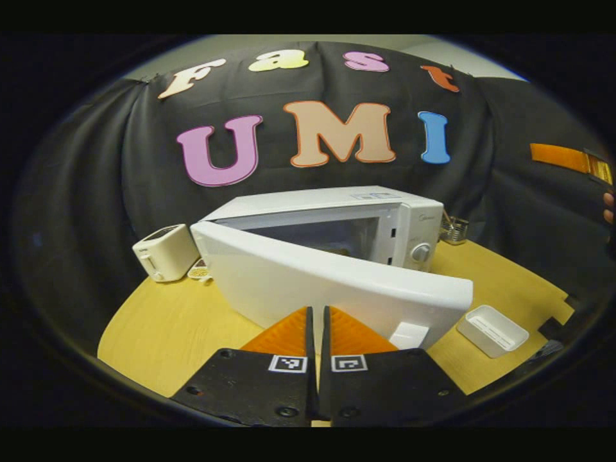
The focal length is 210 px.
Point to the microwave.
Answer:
[352, 244]

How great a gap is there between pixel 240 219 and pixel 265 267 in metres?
0.134

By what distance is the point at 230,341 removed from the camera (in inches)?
11.76

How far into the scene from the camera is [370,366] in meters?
0.064

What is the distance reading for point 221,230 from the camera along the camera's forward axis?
0.767 ft

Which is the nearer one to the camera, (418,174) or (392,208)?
(392,208)

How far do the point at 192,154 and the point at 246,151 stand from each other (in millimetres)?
184

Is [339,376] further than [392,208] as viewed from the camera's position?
No

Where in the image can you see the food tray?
[492, 330]

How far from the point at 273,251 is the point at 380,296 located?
0.100 metres

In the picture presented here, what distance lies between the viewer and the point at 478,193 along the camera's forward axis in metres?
0.690

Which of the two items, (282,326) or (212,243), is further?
(212,243)

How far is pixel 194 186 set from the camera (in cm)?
59.1

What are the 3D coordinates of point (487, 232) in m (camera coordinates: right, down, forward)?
(0.922, 0.003, 0.757)

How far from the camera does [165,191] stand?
1.892 ft

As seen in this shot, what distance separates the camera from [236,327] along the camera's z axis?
336mm

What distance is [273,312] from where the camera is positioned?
0.235m

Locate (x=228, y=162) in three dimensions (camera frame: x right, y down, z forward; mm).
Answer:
(-251, -243, 572)

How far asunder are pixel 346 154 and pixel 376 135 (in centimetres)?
13.1
